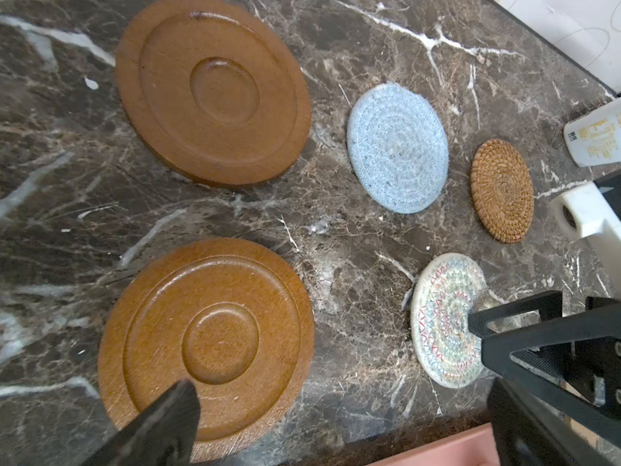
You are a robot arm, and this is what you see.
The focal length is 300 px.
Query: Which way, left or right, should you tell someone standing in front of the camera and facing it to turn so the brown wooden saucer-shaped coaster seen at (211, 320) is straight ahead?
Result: right
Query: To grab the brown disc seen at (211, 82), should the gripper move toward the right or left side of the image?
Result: left
